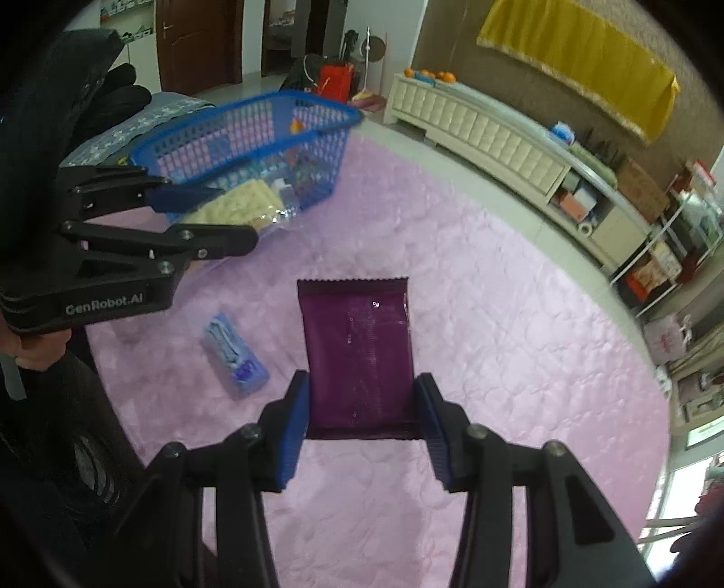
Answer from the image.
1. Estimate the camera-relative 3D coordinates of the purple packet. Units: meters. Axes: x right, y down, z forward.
(-0.002, 0.019, 0.115)
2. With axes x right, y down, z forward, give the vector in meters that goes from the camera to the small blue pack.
(-0.108, 0.043, 0.215)
